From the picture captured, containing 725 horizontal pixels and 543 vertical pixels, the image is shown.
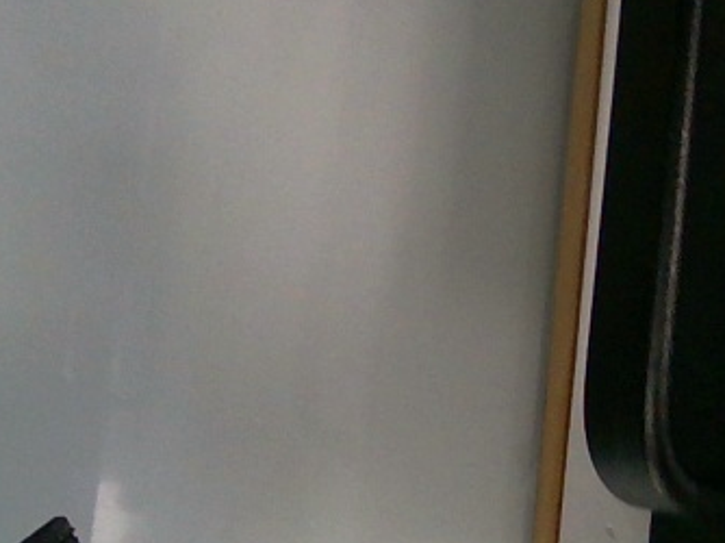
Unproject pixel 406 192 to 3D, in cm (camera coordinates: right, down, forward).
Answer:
(1.6, -2.7, 31.1)

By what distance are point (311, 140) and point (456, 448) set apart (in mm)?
122

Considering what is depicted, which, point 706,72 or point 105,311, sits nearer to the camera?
point 706,72

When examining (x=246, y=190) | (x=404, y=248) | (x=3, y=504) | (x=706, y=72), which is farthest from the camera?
(x=404, y=248)

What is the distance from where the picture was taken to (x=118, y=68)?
25.9 centimetres

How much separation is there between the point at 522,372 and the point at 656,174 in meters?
0.20

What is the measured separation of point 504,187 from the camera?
337 mm

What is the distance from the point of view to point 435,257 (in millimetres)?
316

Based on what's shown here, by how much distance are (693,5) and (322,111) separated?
0.16 m

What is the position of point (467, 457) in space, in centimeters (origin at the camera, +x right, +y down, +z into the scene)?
(3.9, 6.9, 31.8)

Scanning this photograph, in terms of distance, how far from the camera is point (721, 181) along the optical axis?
14.1 cm

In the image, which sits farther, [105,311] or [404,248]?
[404,248]

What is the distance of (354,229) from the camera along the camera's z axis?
29.8 cm

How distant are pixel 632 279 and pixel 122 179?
166 mm

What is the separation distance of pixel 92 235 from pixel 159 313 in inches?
1.16

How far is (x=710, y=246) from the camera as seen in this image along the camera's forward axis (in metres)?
0.14

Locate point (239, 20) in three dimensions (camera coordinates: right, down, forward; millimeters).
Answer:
(-39, -78, 281)

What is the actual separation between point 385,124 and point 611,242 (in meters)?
0.17

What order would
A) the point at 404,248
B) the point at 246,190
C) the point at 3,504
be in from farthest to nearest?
the point at 404,248 > the point at 246,190 > the point at 3,504

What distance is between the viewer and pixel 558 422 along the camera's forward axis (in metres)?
0.33

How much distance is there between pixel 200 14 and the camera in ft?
0.90

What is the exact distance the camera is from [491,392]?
0.33 m

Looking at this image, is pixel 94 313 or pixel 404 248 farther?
pixel 404 248
